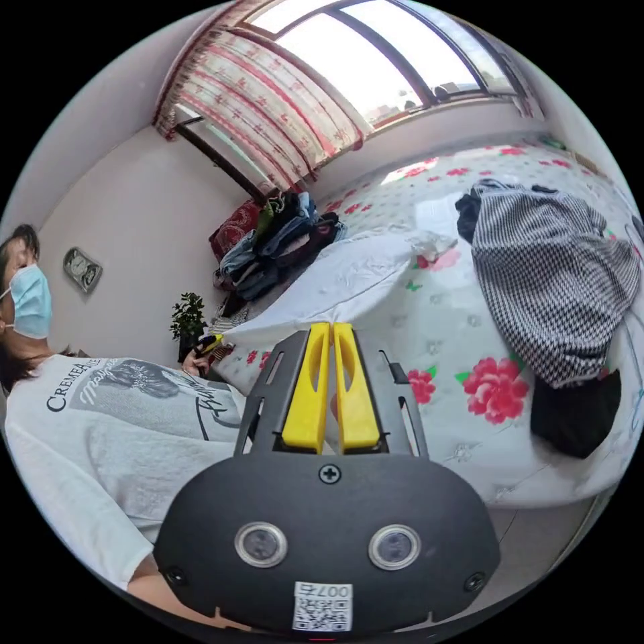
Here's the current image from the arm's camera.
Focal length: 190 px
Query: Going by depth from the camera, is point (415, 359) the nearer one relative to point (190, 286)?
Result: Yes.
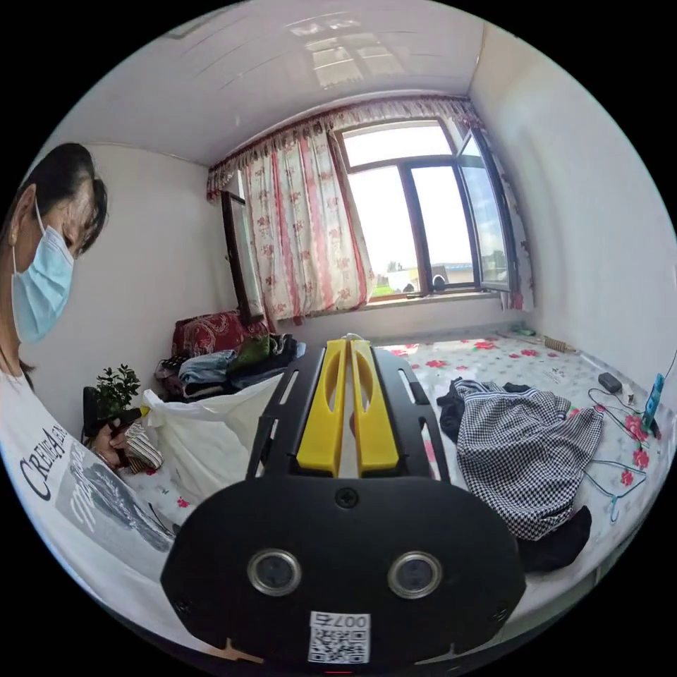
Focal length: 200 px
Query: Going by depth from the camera, is point (458, 321) the nearer one relative to point (490, 348)?
Result: No.
